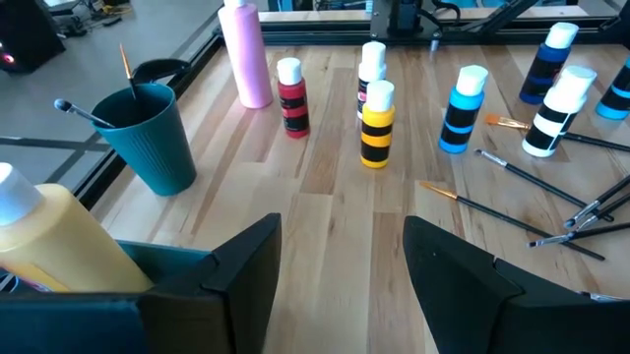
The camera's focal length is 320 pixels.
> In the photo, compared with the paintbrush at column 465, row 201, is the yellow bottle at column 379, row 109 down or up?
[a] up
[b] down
a
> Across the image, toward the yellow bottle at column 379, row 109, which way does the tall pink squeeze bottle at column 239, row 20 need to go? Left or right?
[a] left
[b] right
b
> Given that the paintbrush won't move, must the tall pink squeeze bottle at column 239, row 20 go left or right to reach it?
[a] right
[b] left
a
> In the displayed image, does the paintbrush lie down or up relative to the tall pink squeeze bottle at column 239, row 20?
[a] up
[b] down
b
